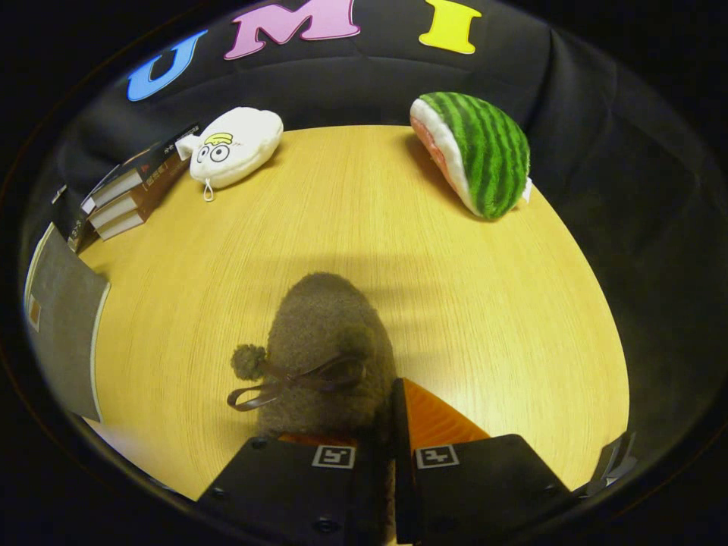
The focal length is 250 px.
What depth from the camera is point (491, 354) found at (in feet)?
0.558

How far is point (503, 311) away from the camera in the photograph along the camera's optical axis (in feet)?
0.637

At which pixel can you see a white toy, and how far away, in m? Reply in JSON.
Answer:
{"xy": [235, 145], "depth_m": 0.292}

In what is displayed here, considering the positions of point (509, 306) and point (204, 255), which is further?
point (204, 255)

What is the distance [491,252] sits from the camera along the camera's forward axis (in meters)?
0.237

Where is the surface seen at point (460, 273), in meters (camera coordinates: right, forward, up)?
(0.091, 0.222, 0.000)

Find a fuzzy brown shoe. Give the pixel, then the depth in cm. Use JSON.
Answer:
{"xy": [328, 334], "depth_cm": 12.9}

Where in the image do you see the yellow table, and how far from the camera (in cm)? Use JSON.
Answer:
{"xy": [502, 318], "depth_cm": 18.9}

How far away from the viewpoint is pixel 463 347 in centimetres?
17.6

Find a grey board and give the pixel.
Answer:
(64, 318)

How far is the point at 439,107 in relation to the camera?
0.250 m

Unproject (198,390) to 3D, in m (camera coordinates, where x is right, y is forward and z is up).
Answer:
(-0.147, 0.155, -0.112)

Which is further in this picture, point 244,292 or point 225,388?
point 244,292

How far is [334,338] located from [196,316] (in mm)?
169

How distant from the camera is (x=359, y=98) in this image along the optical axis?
0.518 m

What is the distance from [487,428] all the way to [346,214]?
0.908ft

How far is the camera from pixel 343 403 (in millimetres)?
100

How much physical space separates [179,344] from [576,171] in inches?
39.49

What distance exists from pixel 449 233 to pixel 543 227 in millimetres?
145

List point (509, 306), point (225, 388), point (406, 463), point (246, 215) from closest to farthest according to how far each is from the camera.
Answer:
point (406, 463)
point (225, 388)
point (509, 306)
point (246, 215)

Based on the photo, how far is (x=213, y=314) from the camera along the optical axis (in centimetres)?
20.4

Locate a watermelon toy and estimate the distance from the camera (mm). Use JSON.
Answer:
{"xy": [478, 152], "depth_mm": 227}
